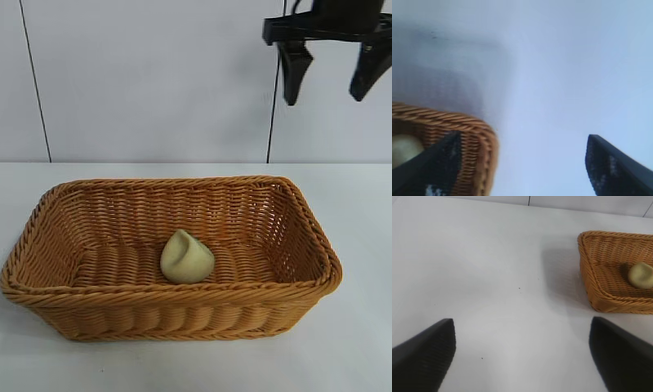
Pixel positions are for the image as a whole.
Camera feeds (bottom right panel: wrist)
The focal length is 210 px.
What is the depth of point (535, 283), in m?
0.472
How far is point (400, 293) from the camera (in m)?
0.416
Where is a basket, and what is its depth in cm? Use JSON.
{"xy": [596, 257], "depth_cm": 51.3}
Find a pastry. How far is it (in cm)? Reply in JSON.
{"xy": [641, 275], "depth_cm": 45.9}
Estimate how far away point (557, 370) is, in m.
0.357
